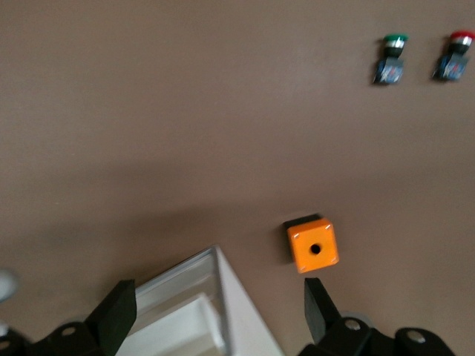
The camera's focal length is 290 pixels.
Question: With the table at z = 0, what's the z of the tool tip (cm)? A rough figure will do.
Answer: 37

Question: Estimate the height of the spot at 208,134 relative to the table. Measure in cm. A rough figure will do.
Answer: 0

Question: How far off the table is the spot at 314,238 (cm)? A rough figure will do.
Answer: 6

